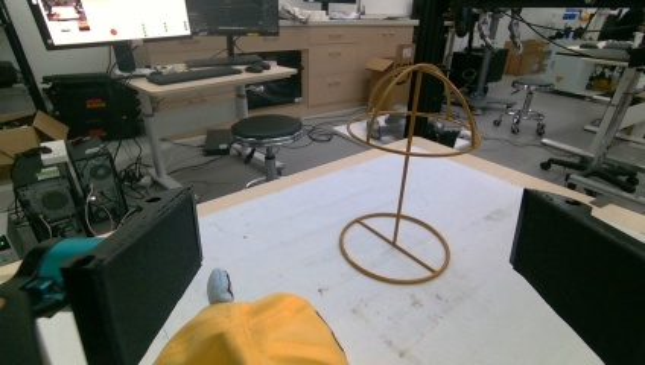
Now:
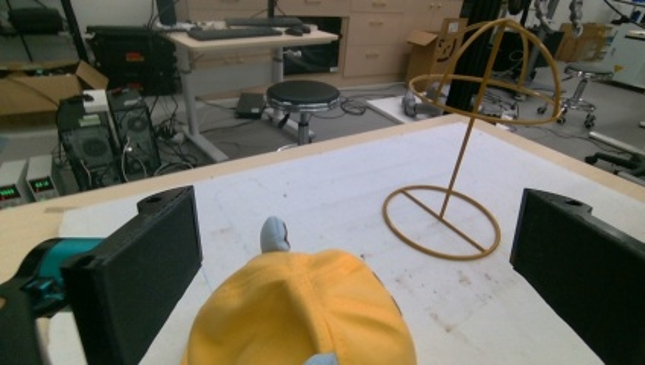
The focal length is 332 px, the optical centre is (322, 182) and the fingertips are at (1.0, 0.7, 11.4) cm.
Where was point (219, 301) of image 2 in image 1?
[166, 359]
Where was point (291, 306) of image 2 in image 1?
[230, 356]
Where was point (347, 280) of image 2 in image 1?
[290, 322]
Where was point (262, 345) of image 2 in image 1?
out of view
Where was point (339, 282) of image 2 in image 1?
[281, 325]
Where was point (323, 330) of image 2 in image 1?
out of view
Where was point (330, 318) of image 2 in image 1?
[267, 363]
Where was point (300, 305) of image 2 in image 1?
[238, 354]
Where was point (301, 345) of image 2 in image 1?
out of view
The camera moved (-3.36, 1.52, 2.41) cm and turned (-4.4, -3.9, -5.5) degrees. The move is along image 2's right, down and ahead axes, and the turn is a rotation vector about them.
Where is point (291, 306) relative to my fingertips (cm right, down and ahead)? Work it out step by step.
Same point in image 1: (230, 356)
Lens distortion: small
With the camera's turn undone = (230, 356) rotated by (4.4, 3.9, 5.5) degrees = (243, 314)
Shift in x = 243 - 291 = -48 px
Pixels from centre = 243 - 322 = -79 px
Depth = (focal length * move right - pixels from centre * move ahead) / shift = (332 * (-3.36) - (-79) * 2.41) / (-48) = (-1115.52 - (-190.39)) / (-48) = -925.13 / (-48) = 19.3 cm
Right of the camera = (x - centre x) * depth / focal length = (291 - 322) * 19.3 / 332 = -1.8 cm
Down from the camera = (y - centre y) * depth / focal length = (306 - 182) * 19.3 / 332 = 7.2 cm
Offset = (right, down, depth) - fingertips = (-1.8, 7.2, 19.3) - (1.0, 0.7, 11.4) = (-2.8, 6.5, 7.9) cm
Between the fingers? no
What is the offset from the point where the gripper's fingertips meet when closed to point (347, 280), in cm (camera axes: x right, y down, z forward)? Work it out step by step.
Same point in image 1: (290, 322)
Lens distortion: small
With the camera's turn undone = (290, 322) rotated by (4.4, 3.9, 5.5) degrees = (302, 290)
Shift in x = 302 - 347 = -45 px
Pixels from centre = 302 - 322 = -20 px
Depth = (focal length * move right - pixels from centre * move ahead) / shift = (332 * (-3.36) - (-20) * 2.41) / (-45) = (-1115.52 - (-48.2)) / (-45) = -1067.32 / (-45) = 23.7 cm
Right of the camera = (x - centre x) * depth / focal length = (347 - 322) * 23.7 / 332 = 1.8 cm
Down from the camera = (y - centre y) * depth / focal length = (280 - 182) * 23.7 / 332 = 7.0 cm
Offset = (right, down, depth) - fingertips = (1.8, 7.0, 23.7) - (1.0, 0.7, 11.4) = (0.8, 6.3, 12.3) cm
Between the fingers? no
